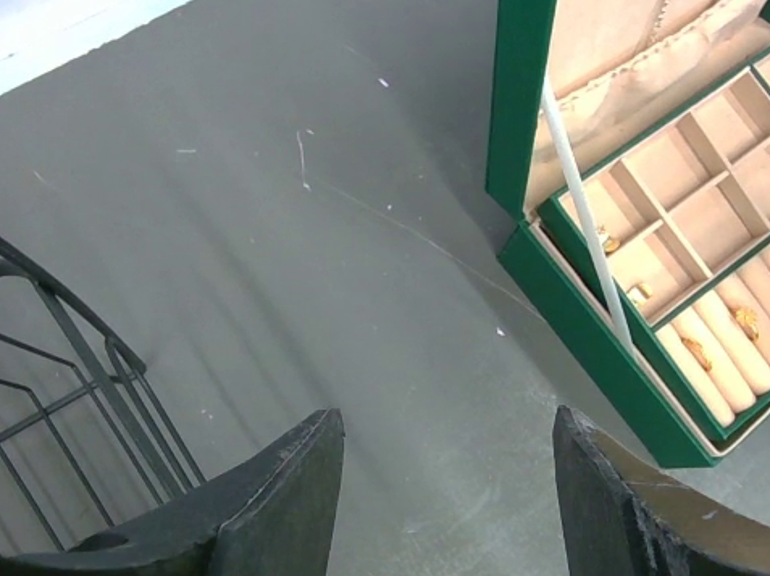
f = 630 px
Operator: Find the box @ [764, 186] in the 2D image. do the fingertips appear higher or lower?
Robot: lower
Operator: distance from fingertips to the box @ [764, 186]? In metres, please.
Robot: about 0.313 meters
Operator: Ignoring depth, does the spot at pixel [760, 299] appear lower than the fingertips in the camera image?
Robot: no
